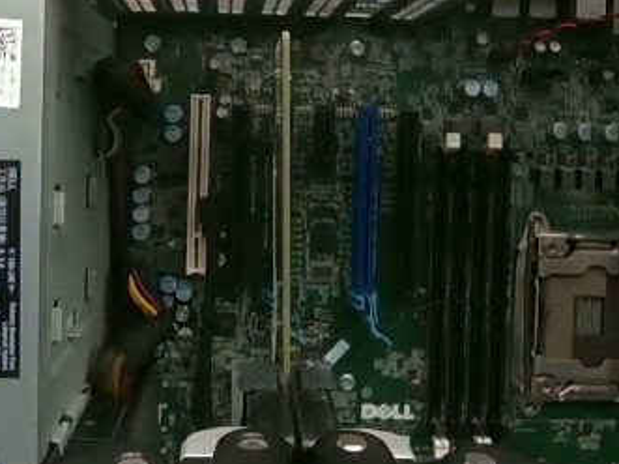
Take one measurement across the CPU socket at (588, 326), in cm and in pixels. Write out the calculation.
True size: about 8.4 cm
Opposite edges: (588, 232), (588, 401)
Apparent size = 401 - 232 = 169 px
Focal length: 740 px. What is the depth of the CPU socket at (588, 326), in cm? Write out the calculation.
Depth = focal length * true size / apparent size = 740 * 8.4 / 169 = 36.8 cm
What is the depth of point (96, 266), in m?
0.323
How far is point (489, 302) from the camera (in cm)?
36.4
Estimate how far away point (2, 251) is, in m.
0.215
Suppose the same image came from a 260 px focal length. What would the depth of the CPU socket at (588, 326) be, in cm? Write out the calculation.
Depth = focal length * true size / apparent size = 260 * 8.4 / 169 = 12.9 cm
